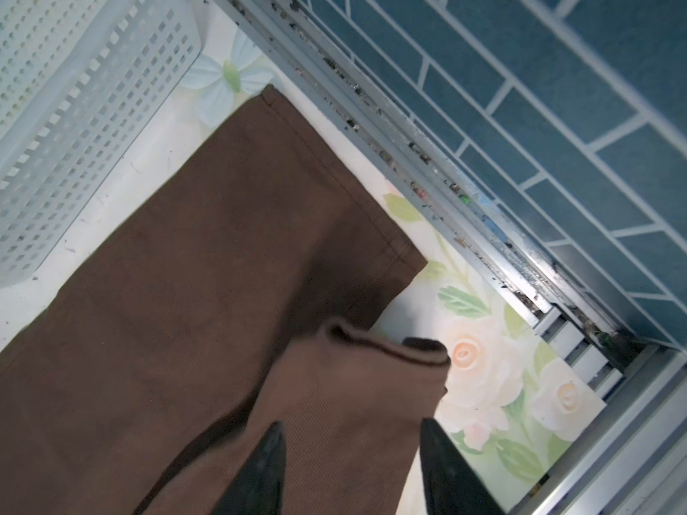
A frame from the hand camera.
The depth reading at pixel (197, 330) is 27 cm.
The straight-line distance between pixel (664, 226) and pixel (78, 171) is 42 cm.
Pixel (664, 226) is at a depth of 18 cm.
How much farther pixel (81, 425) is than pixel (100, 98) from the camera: 5 cm.
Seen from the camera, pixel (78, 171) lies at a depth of 24 cm.
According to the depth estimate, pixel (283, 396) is 25 cm from the camera.
